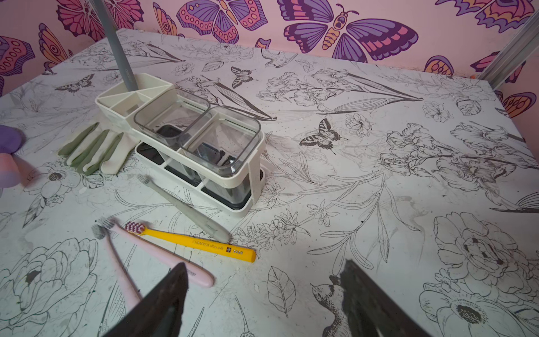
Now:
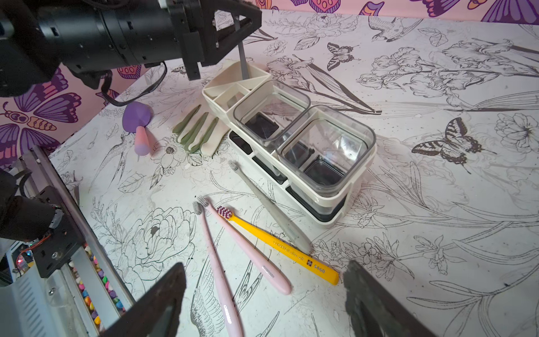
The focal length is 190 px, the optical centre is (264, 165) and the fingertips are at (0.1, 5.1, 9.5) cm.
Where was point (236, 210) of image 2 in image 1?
[150, 223]
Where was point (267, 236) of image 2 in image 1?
[187, 238]
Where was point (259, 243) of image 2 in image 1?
[178, 249]
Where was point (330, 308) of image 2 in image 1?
[251, 284]
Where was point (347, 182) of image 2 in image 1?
[244, 163]
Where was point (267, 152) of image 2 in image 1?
[173, 150]
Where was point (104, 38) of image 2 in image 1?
out of view
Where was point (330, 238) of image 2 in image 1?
[246, 224]
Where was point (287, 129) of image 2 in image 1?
[190, 127]
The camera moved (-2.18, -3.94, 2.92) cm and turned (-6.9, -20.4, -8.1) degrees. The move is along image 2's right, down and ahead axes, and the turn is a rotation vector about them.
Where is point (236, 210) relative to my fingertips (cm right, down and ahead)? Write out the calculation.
Same point in image 1: (150, 223)
Lens distortion: small
Without the rotation = (150, 223) rotated by (6.9, 20.4, 8.1) degrees = (226, 183)
Parallax in y = 183 - 210 = -27 px
Pixels from centre = 183 - 165 = 18 px
Depth = (focal length * move down - pixels from centre * move ahead) / parallax = (190 * (-3.94) - 18 * 2.92) / (-27) = (-748.6 - 52.56) / (-27) = -801.16 / (-27) = 29.7 cm
Right of the camera ≈ -4.4 cm
Down from the camera ≈ 6.5 cm
Offset = (right, down, depth) - fingertips = (-4.4, 6.5, 29.7) - (0.1, 5.1, 9.5) = (-4.5, 1.4, 20.2) cm
Between the fingers? no
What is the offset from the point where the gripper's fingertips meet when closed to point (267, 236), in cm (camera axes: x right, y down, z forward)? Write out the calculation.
Same point in image 1: (187, 238)
Lens distortion: small
Without the rotation = (187, 238) rotated by (6.9, 20.4, 8.1) degrees = (253, 202)
Parallax in y = 202 - 236 = -34 px
Pixels from centre = 202 - 165 = 37 px
Depth = (focal length * move down - pixels from centre * move ahead) / parallax = (190 * (-3.94) - 37 * 2.92) / (-34) = (-748.6 - 108.04) / (-34) = -856.64 / (-34) = 25.2 cm
Right of the camera ≈ 0.4 cm
Down from the camera ≈ 8.7 cm
Offset = (right, down, depth) - fingertips = (0.4, 8.7, 25.2) - (0.1, 5.1, 9.5) = (0.3, 3.6, 15.7) cm
Between the fingers? no
